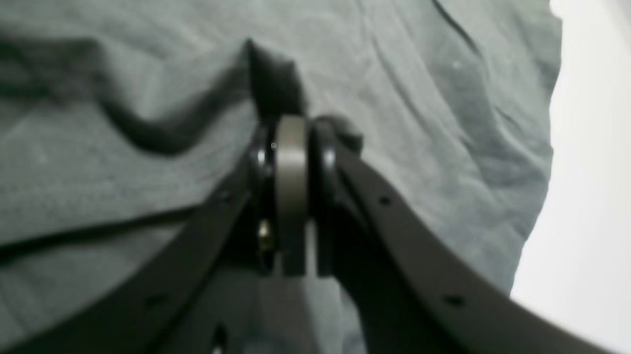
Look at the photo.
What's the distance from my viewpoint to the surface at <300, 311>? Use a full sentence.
The surface at <300, 311> sits 6 inches from the camera.

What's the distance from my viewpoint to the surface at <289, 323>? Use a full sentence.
The surface at <289, 323> sits 5 inches from the camera.

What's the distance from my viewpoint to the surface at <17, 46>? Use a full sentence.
The surface at <17, 46> sits 4 inches from the camera.

